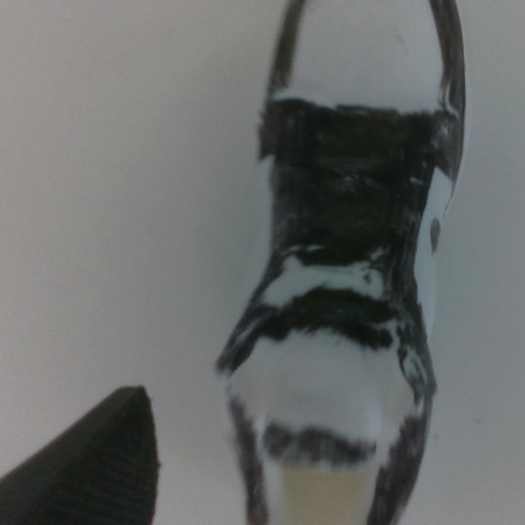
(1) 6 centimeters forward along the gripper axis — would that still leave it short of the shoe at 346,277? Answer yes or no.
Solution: No
